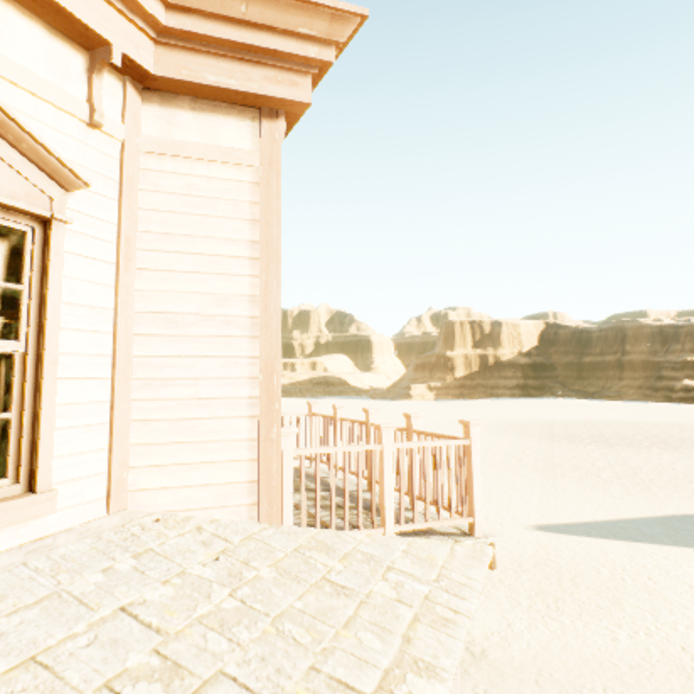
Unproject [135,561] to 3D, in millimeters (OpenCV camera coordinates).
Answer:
(-1278, 1266, 3235)

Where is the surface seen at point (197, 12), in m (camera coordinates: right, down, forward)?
(-1.16, -2.57, 3.85)

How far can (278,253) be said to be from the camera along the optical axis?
4411mm

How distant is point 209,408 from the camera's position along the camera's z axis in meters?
4.15

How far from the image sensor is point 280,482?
14.2ft

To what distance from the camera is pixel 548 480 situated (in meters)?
26.4

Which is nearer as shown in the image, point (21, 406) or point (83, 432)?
point (21, 406)

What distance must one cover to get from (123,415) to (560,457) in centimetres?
3358

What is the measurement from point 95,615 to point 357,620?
147 cm

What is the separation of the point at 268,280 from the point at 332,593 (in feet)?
7.62

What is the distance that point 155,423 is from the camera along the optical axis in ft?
13.0

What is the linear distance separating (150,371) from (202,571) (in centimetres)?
146

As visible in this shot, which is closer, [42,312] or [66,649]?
[66,649]

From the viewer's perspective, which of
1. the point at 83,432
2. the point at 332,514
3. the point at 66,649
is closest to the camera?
the point at 66,649

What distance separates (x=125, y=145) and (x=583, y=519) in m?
19.8

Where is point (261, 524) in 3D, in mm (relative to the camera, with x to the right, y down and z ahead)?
(-684, 1354, 4256)

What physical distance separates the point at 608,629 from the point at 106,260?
11878 mm

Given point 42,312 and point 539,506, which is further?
point 539,506

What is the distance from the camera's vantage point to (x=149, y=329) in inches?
157

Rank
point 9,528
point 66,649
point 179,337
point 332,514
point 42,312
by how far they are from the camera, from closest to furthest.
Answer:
point 66,649, point 9,528, point 42,312, point 179,337, point 332,514

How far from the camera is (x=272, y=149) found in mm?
4438

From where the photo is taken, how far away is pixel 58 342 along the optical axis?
3.27m

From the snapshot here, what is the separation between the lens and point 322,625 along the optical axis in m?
3.16
